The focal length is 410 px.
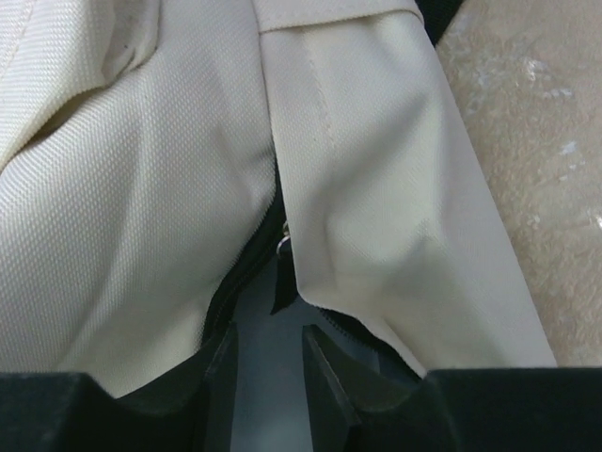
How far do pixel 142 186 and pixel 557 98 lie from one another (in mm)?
177

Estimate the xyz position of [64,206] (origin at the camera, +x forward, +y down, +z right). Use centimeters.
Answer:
(9.3, -0.5, -5.6)

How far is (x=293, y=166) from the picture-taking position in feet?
0.39

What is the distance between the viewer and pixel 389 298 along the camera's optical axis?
0.14m

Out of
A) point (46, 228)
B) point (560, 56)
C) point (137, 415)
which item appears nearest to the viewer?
point (137, 415)

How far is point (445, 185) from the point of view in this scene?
13.0 cm

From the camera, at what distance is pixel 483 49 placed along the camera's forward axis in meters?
0.20

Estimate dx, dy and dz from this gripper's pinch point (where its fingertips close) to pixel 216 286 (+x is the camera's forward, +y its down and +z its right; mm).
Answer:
(-12, -18, -17)

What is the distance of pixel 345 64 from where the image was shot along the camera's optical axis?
4.93 inches

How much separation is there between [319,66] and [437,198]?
0.05m

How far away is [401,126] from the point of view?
0.421 feet

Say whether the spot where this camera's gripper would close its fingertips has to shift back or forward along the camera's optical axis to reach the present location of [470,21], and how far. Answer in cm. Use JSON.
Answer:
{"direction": "forward", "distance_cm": 5.7}

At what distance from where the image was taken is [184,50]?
10.6 cm

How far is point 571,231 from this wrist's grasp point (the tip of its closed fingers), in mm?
134

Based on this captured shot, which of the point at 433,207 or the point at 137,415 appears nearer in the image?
the point at 137,415

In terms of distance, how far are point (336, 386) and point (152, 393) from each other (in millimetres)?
37

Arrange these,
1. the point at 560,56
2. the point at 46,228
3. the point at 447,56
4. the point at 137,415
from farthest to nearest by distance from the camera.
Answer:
1. the point at 447,56
2. the point at 560,56
3. the point at 46,228
4. the point at 137,415

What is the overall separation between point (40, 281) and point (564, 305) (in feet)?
0.63

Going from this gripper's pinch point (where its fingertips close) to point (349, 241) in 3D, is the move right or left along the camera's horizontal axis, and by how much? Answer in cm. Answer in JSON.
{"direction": "right", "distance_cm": 2.7}

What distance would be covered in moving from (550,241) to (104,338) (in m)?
0.18

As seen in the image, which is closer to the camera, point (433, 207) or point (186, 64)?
point (186, 64)

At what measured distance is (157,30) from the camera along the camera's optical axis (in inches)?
4.04

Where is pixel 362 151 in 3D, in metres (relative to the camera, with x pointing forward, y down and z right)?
(0.124, -0.022, 0.018)

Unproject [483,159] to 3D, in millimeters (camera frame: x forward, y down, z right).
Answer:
(195, -31, 85)

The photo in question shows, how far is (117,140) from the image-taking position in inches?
3.79

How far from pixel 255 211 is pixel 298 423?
118mm

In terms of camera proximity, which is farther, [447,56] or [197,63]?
[447,56]
